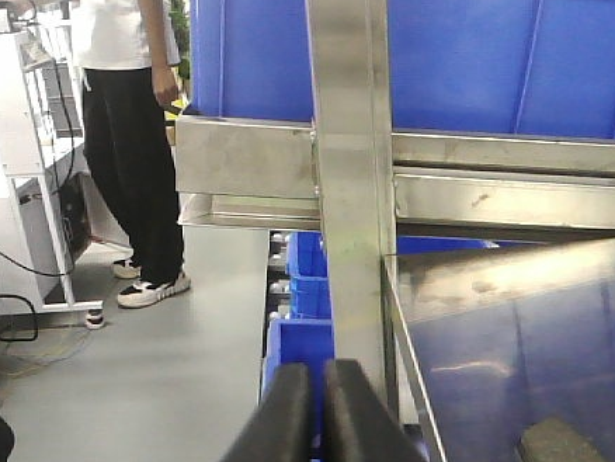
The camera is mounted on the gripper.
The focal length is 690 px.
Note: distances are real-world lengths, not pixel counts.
What's the distance between point (462, 367) and point (555, 372)?

Roughly 5.6 cm.

What's the distance between point (98, 372) and point (239, 40)?

Roughly 146.9 cm.

What's the distance between point (413, 228) and point (334, 156)?

Roughly 11.8 cm.

How far does the camera sit from point (462, 367)?

Roughly 44.6 cm.

How far does point (239, 40) lie from the point of view of this shot?

Roughly 68.2 cm.

which one closer to camera, point (555, 372) or point (413, 228)?

Point (555, 372).

Between point (471, 384) and point (98, 372), how much farther out is the latter?

Roughly 150.6 cm.

